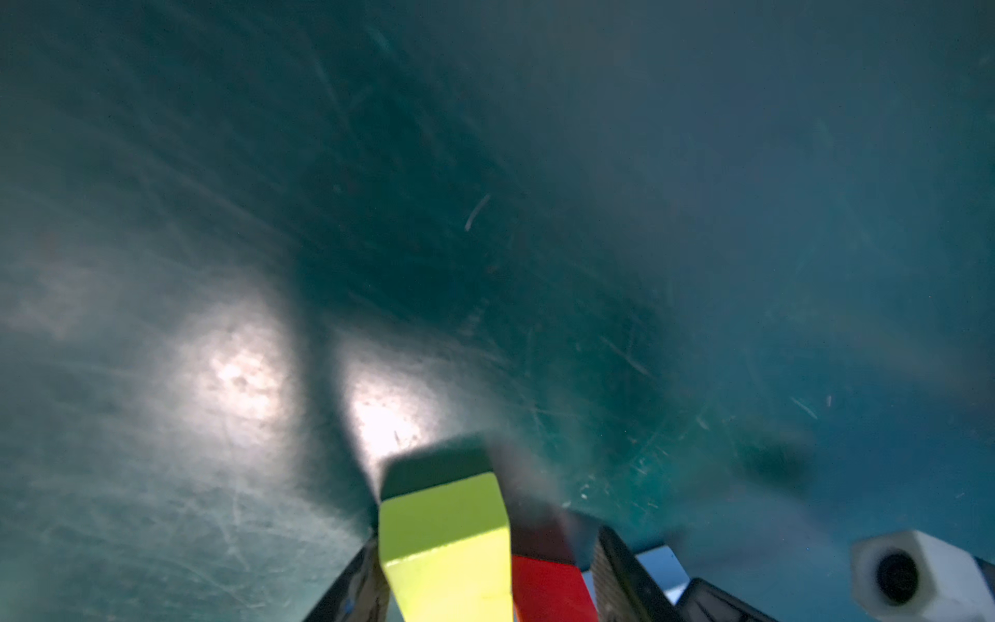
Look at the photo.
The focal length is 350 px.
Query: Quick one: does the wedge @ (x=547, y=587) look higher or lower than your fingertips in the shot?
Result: The wedge @ (x=547, y=587) is lower in the shot.
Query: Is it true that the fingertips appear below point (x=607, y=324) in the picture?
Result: Yes.
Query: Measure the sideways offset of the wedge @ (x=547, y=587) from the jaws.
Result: My estimate is 1.8 cm to the right.
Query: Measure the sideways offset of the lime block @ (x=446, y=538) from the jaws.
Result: My estimate is 1.1 cm to the left.
